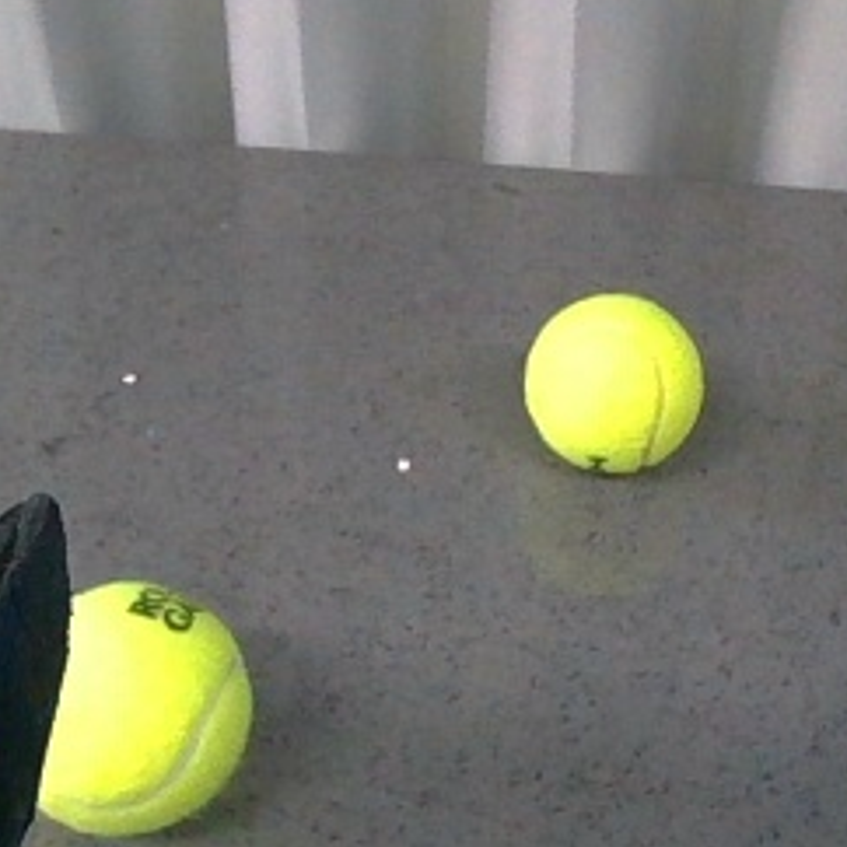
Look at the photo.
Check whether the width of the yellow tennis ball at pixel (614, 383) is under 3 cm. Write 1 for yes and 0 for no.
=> 0
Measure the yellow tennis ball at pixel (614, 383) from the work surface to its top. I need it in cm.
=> I'd say 6.2 cm.
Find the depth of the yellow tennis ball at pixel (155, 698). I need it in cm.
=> Close to 36.0 cm.
